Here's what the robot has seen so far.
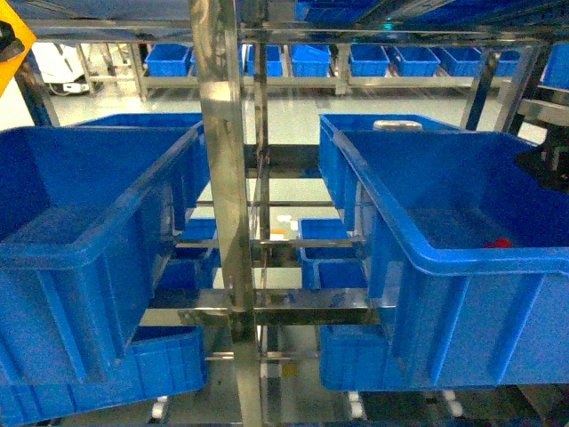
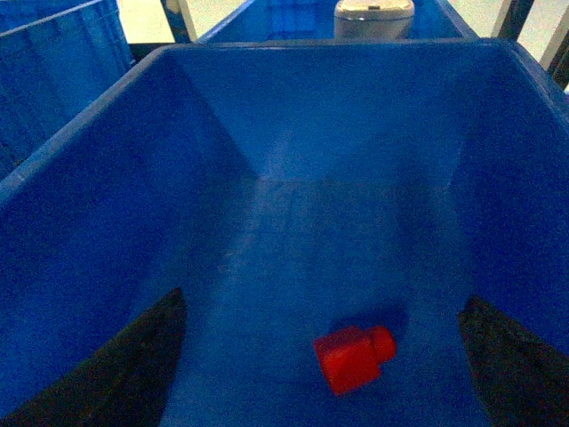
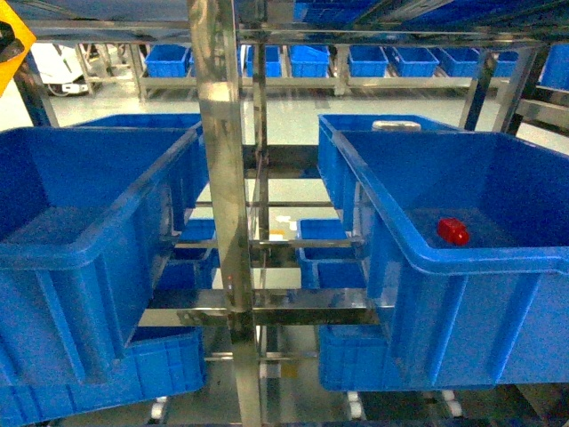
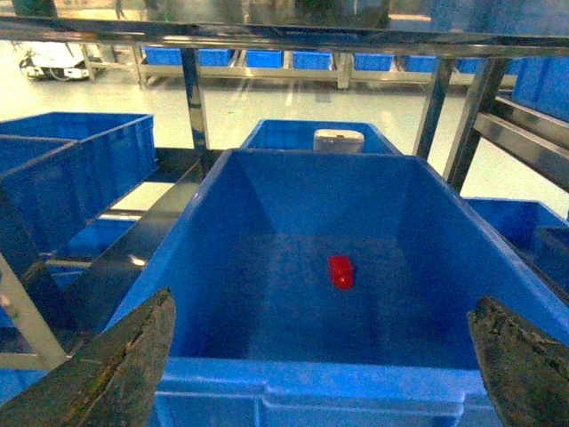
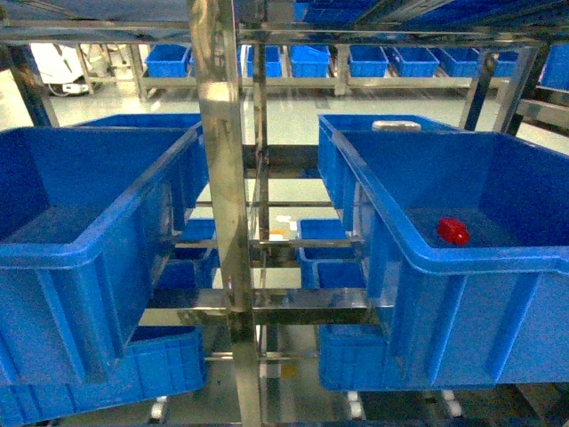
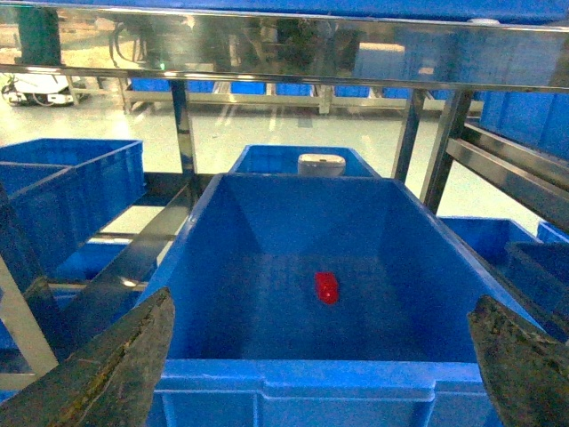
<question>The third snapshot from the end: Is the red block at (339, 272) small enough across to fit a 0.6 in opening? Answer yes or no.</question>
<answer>No</answer>
